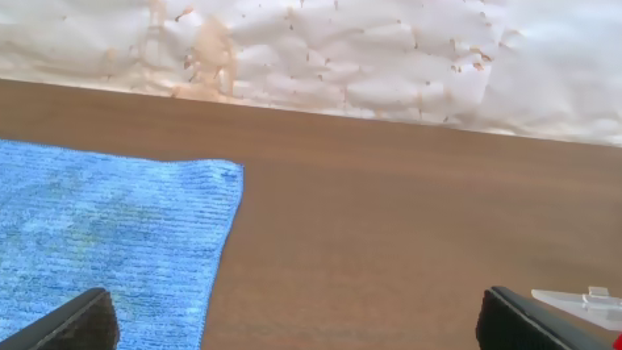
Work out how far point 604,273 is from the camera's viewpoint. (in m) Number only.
0.402
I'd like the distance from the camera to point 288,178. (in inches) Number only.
18.2
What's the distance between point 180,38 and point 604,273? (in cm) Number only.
54.3
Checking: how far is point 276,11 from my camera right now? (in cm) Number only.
55.0
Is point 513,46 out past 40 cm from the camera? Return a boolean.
True
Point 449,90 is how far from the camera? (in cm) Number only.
60.9
